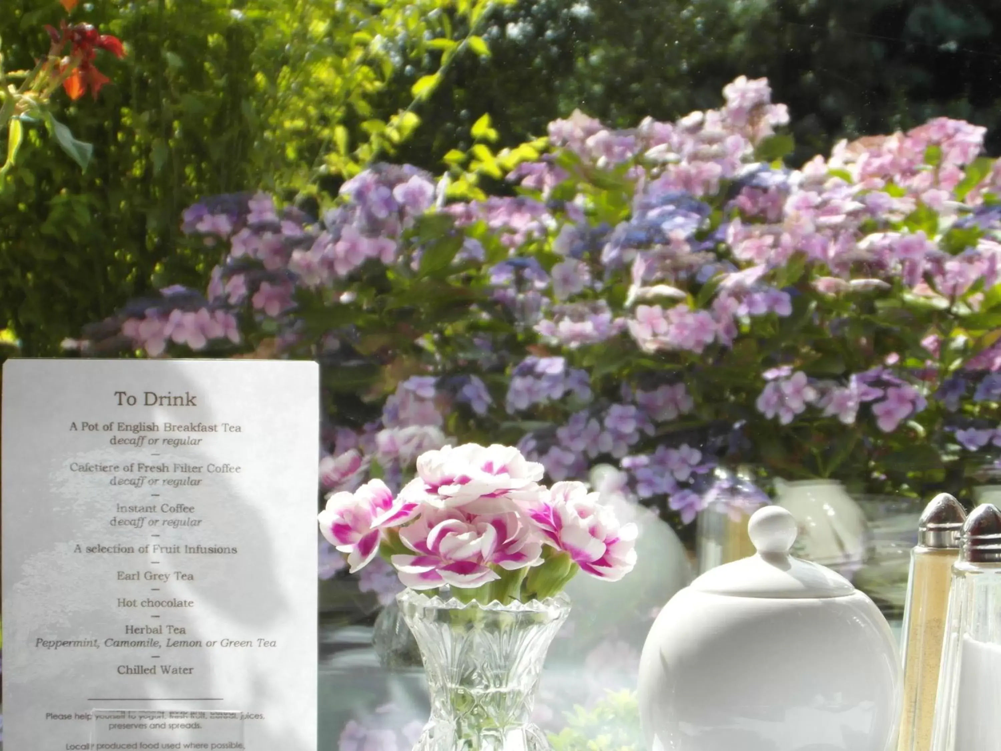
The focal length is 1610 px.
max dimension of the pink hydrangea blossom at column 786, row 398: 3.2 cm
